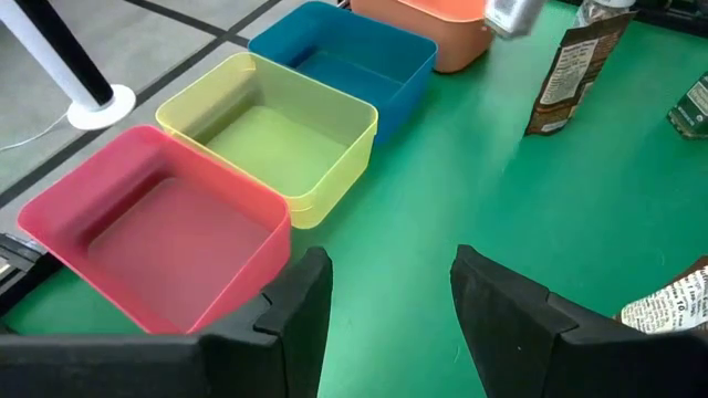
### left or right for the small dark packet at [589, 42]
right

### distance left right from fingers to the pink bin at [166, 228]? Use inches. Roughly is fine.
left by 8 inches

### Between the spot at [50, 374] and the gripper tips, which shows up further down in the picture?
the spot at [50, 374]

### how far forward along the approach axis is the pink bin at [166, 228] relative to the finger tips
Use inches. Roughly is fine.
8 inches

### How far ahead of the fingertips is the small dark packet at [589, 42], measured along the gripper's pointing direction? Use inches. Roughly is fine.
10 inches

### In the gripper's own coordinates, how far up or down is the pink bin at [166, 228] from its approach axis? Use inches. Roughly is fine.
down by 3 inches

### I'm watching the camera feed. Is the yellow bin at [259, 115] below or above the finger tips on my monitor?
above

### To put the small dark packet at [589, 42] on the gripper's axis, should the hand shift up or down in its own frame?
up

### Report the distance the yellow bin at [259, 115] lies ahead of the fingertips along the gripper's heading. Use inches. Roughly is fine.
13 inches

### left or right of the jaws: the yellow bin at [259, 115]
left

